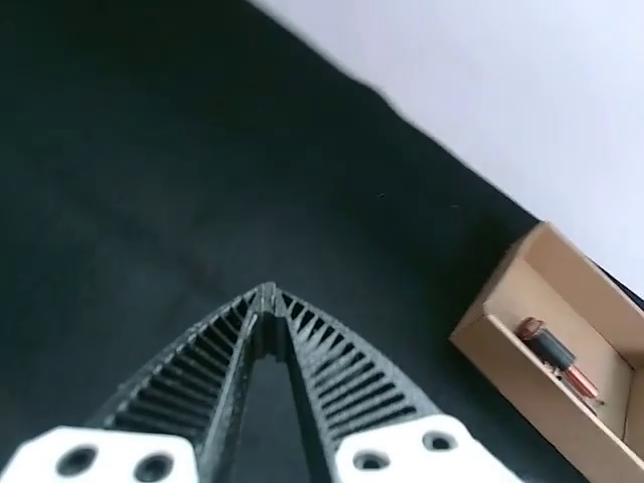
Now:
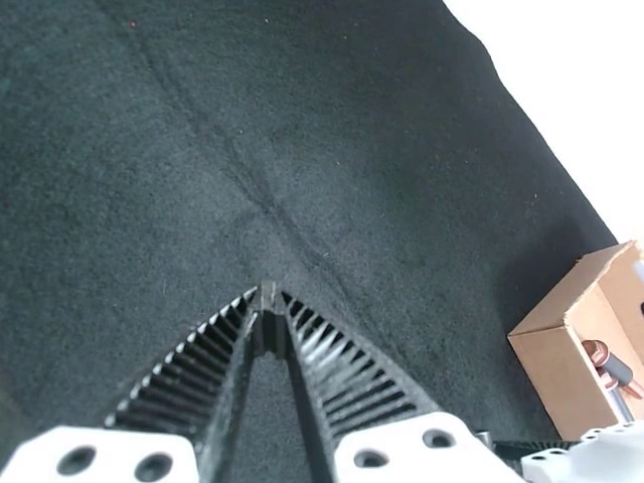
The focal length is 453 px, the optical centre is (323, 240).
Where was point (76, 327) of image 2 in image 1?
hidden
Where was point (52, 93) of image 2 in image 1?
out of view
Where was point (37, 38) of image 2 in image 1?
out of view
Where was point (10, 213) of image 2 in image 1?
out of view
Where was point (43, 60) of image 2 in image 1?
out of view
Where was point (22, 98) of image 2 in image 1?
out of view
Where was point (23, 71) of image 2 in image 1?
out of view
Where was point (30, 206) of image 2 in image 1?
out of view
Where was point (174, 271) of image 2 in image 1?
hidden
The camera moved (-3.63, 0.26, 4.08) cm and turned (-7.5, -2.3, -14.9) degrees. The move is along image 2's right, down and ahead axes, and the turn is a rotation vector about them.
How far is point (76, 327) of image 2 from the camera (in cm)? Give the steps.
Same point in image 1: hidden, so can't triangulate
Depth by eye ≈ 22.9 cm
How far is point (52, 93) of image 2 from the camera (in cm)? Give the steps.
Same point in image 1: out of view, so can't triangulate
Depth by eye ≈ 26.0 cm
